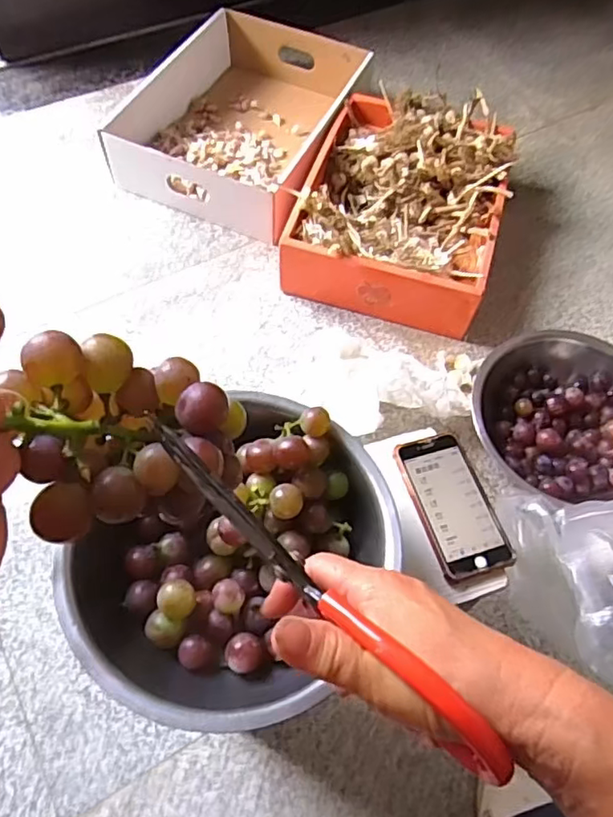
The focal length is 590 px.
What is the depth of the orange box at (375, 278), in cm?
94.7
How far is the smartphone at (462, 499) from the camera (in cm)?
55.8
